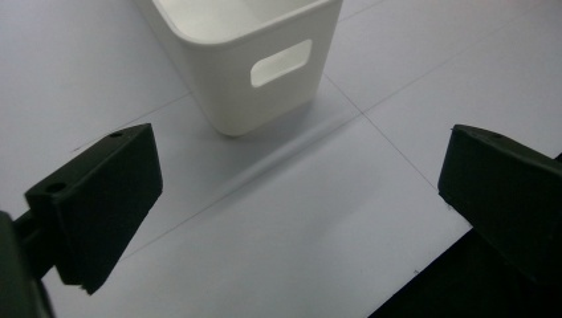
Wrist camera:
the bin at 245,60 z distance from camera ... 14.3 cm
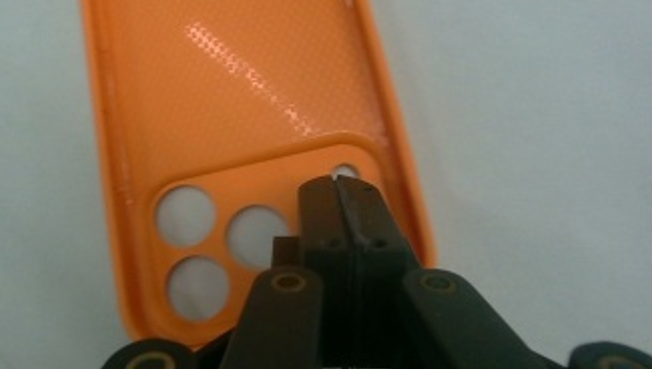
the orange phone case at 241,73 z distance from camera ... 11.9 cm
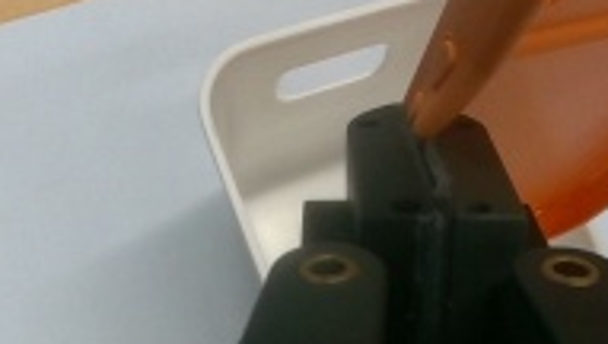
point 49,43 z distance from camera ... 30.2 cm
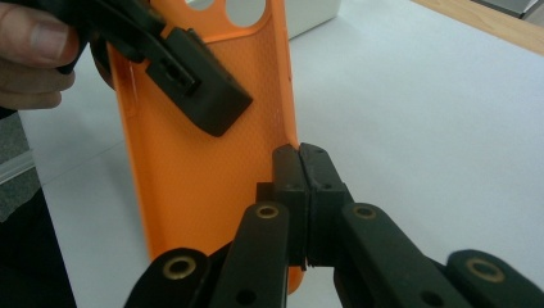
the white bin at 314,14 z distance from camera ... 34.4 cm
